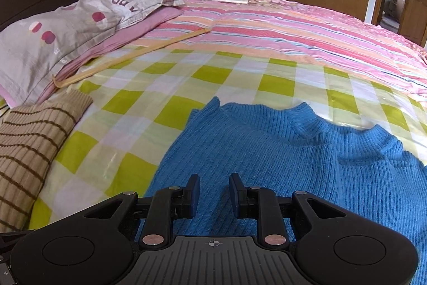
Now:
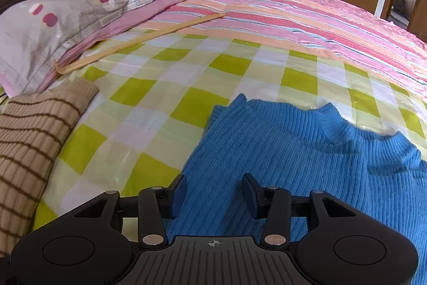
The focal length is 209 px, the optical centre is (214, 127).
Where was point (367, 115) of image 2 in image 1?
[345, 112]
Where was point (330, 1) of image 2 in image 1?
[316, 10]
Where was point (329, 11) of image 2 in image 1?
[313, 19]
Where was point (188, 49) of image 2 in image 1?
[174, 63]
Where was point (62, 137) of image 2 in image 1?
[59, 142]
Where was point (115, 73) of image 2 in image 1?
[108, 86]
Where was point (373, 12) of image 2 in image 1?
[360, 18]
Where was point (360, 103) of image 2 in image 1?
[338, 102]
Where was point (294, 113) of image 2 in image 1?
[268, 112]
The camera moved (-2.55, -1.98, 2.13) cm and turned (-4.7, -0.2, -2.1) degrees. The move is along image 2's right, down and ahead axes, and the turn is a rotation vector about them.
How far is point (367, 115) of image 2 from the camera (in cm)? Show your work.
Match in image 1: (345, 112)
Lens distortion: too large to triangulate
Estimated depth ≈ 24.8 cm
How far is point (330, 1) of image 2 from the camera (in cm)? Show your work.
Match in image 1: (316, 10)
Lens distortion: too large to triangulate
Estimated depth ≈ 70.2 cm
